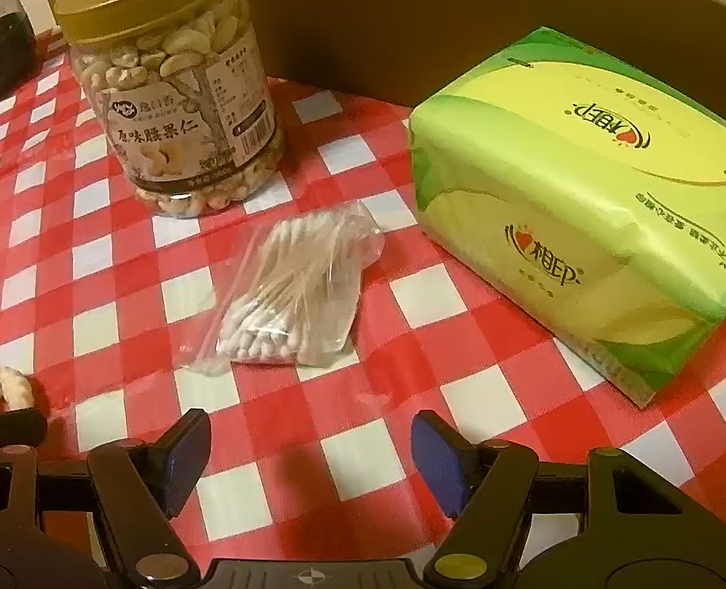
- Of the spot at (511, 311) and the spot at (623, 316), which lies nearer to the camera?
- the spot at (623, 316)
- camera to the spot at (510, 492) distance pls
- 78 millimetres
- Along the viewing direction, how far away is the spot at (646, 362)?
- 162 millimetres
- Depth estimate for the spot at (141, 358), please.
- 228 millimetres
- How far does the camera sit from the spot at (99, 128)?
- 343 millimetres
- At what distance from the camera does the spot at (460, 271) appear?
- 233 millimetres
